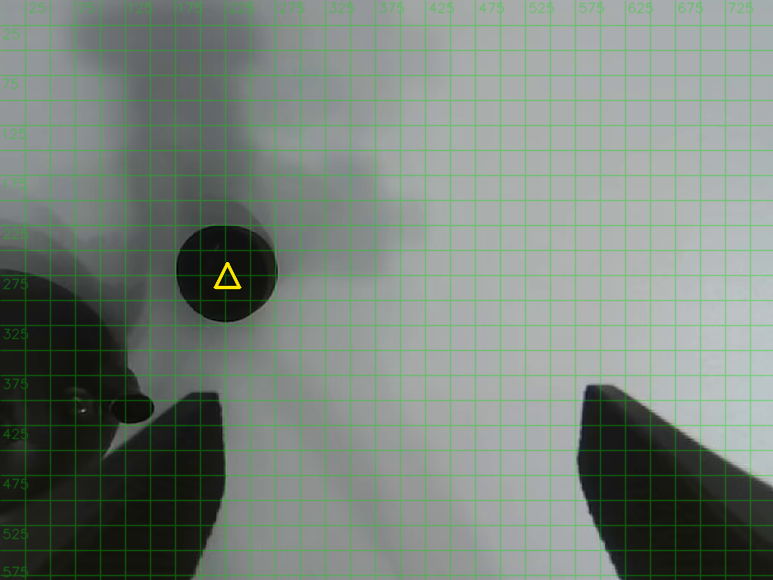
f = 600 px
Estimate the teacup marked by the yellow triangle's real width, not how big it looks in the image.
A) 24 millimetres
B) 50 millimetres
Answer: B
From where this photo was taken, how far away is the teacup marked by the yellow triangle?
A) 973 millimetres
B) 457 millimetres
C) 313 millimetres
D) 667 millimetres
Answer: C
